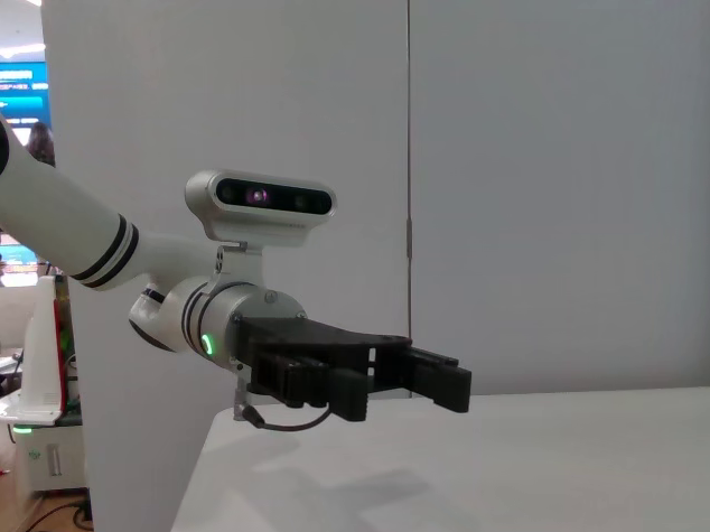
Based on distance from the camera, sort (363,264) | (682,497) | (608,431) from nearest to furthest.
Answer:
(682,497) → (608,431) → (363,264)

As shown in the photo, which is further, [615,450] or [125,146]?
[125,146]

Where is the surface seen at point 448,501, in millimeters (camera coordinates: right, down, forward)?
(72, 181, 522)

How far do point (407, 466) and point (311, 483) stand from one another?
0.084 metres

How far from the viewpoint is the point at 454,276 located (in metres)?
0.780

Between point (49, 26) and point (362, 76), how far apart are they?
0.343 metres

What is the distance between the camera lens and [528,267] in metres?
0.775

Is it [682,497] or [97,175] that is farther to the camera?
[97,175]

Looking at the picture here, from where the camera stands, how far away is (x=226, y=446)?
62.1 centimetres

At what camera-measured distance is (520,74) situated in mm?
748

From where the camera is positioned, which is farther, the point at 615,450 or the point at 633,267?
the point at 633,267

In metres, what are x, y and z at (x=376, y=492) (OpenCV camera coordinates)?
(0.017, 0.179, 0.537)

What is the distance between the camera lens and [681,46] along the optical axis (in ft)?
2.427

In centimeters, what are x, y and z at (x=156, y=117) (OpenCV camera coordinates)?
(-22.0, -16.5, 76.1)

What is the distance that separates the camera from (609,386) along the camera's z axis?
2.608ft

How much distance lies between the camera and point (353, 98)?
0.755 m

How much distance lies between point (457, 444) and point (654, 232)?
34.7cm

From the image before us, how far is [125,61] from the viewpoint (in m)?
0.753

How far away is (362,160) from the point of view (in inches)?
30.09

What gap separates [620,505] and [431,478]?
0.145 metres

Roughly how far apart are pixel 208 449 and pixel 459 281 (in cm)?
33.6

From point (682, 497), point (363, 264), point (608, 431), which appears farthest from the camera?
point (363, 264)

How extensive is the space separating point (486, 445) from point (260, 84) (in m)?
0.449
